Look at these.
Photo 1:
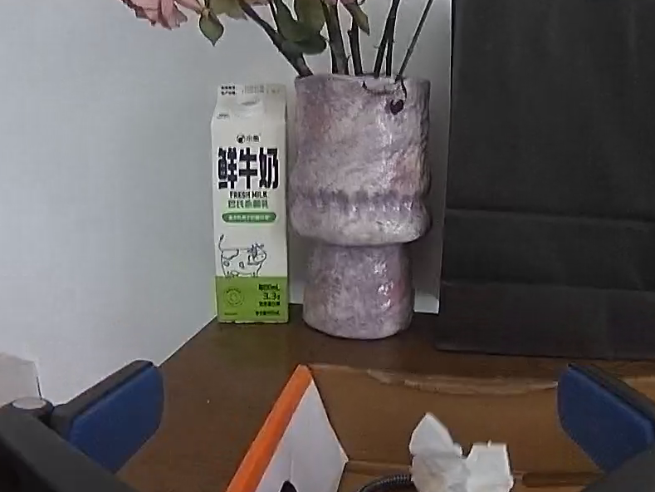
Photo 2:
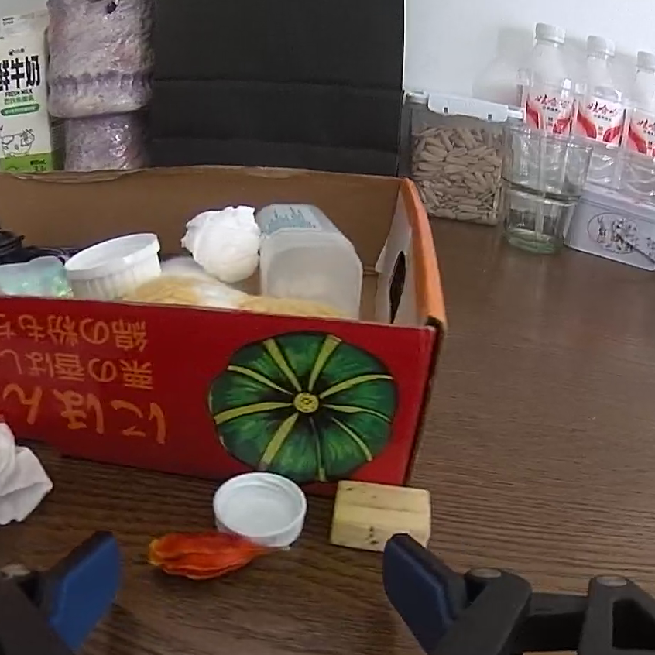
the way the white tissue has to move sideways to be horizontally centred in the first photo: left.
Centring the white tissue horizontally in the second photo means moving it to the right.
